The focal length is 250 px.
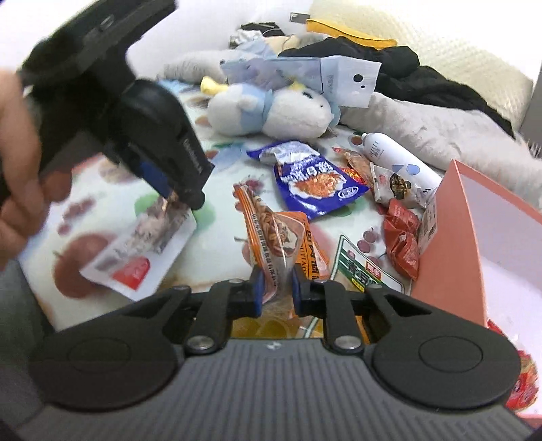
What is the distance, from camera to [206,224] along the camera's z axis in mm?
289

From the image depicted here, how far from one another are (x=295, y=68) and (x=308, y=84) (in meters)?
0.045

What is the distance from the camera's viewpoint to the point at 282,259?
137 millimetres

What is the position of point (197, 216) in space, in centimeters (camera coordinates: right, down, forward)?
(-9.3, 0.8, 29.6)

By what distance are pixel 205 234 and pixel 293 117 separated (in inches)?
9.76

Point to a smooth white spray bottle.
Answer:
[396,156]

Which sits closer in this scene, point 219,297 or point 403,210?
point 219,297

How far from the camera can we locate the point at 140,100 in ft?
0.343

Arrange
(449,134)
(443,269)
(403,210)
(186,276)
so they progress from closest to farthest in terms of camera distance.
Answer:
(443,269) < (186,276) < (403,210) < (449,134)

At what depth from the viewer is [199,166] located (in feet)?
0.504

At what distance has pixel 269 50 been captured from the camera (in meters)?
1.108

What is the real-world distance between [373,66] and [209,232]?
15.23 inches

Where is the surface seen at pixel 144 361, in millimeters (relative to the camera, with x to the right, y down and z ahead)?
(-30, 35, 45)

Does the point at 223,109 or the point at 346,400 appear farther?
the point at 223,109

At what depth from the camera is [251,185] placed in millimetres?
358

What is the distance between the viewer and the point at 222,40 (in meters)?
1.495

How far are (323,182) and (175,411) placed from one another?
34.3cm

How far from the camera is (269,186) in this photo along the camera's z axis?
363 mm

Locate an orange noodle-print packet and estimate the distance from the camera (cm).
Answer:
[271, 234], 14.2 cm
